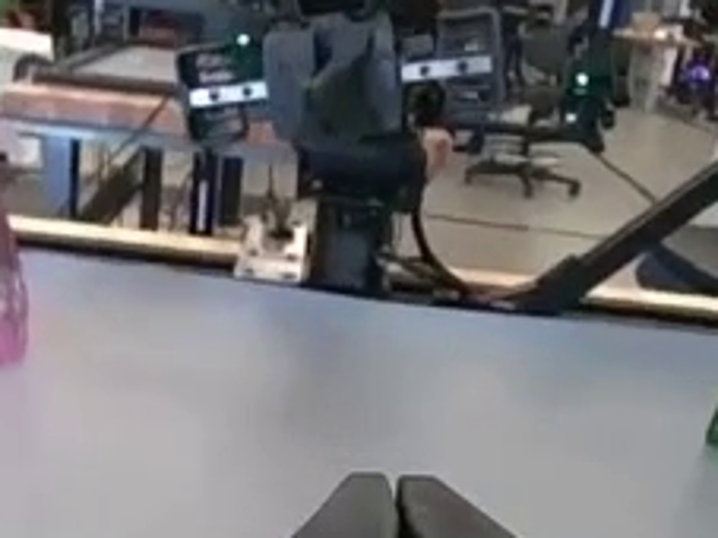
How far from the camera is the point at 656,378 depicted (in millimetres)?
695

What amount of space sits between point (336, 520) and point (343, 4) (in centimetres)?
51.9

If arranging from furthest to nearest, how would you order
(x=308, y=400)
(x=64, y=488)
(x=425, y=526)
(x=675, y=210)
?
(x=675, y=210), (x=308, y=400), (x=64, y=488), (x=425, y=526)

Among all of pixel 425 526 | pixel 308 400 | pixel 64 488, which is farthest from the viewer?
pixel 308 400

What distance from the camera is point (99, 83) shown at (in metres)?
1.908

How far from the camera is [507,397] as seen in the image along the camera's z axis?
2.082ft

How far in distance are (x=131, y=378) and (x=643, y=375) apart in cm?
34.2

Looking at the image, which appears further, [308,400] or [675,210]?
[675,210]

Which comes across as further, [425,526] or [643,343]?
[643,343]

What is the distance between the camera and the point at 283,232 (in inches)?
34.47

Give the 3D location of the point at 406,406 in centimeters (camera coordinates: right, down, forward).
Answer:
(2.7, 8.1, 60.0)

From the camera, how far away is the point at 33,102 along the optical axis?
176.8 centimetres

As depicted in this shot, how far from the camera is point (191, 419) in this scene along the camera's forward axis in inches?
21.75

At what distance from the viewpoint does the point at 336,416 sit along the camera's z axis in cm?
57.9

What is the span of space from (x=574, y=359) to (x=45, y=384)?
353mm

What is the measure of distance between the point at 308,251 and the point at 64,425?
32.5 cm

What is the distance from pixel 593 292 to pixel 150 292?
0.345 m

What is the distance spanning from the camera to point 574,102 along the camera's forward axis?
6.427ft

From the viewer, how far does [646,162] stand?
15.716ft

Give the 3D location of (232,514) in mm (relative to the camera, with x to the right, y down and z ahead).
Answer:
(-58, 113, 462)

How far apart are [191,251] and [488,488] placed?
0.384 meters

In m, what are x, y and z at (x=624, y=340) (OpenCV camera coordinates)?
(0.193, 0.053, 0.757)
